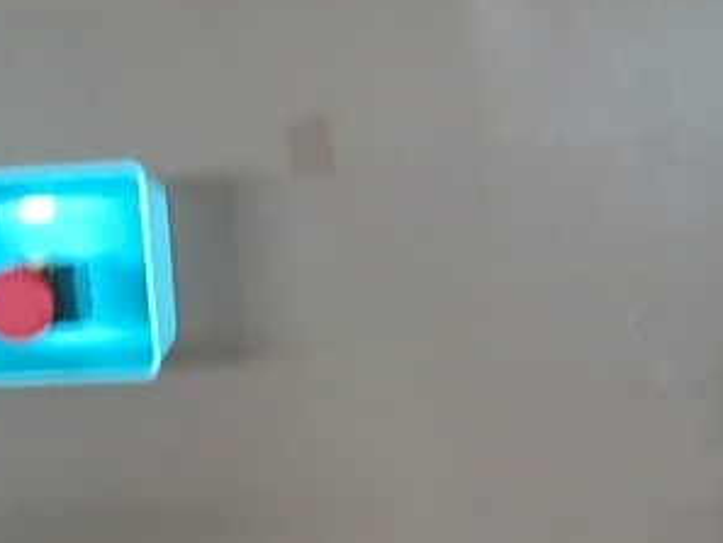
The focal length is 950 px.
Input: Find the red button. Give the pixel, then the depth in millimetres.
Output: <20, 305>, 490 mm
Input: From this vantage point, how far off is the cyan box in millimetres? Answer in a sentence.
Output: The z-distance from the camera to the cyan box is 495 mm.
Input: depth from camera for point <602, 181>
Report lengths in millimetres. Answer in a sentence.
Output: The z-distance from the camera to point <602, 181> is 550 mm.
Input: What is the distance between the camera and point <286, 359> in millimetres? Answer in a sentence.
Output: Relative to the camera, point <286, 359> sits at a depth of 563 mm.
